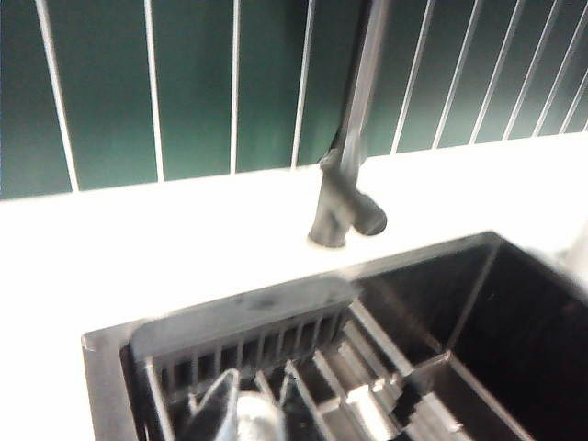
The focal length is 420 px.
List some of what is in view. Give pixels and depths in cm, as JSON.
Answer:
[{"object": "faucet", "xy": [344, 202], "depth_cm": 40.1}, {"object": "rack", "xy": [275, 353], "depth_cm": 39.6}, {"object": "sink", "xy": [514, 340], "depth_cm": 52.7}]

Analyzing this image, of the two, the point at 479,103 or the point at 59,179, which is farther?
the point at 479,103

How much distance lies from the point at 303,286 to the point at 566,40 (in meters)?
0.559

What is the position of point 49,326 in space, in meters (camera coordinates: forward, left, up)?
(0.334, 0.201, -0.084)

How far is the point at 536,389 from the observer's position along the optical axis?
511mm

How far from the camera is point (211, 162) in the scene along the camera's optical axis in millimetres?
447

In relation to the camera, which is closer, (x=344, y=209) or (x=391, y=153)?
(x=344, y=209)

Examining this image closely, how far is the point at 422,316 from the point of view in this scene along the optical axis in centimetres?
53.6

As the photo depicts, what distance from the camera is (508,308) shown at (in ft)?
1.729

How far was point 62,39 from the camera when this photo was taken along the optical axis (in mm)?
328

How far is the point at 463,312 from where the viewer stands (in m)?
0.578

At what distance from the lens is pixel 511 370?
53.7 cm

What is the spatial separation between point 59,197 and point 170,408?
21.7cm

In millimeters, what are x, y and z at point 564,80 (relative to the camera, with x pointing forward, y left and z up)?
(671, -422, 227)

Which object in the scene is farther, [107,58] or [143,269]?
[143,269]

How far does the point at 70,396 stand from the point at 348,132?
31.4 centimetres

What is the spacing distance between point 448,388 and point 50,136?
0.560m

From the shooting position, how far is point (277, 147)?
1.563 feet
